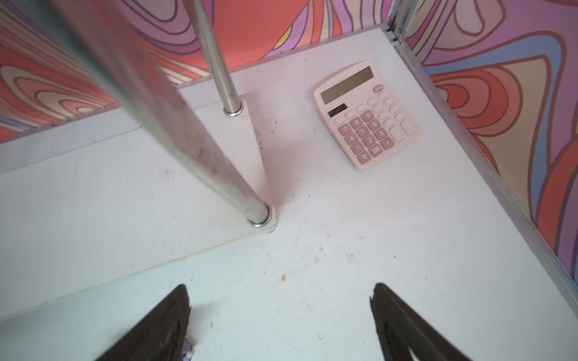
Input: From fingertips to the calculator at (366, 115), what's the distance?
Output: 31.6 cm
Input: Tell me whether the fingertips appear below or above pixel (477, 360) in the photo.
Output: above
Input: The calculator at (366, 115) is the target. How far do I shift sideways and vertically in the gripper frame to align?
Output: right by 14.1 cm; up by 2.7 cm
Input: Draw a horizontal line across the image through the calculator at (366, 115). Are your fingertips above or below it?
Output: below
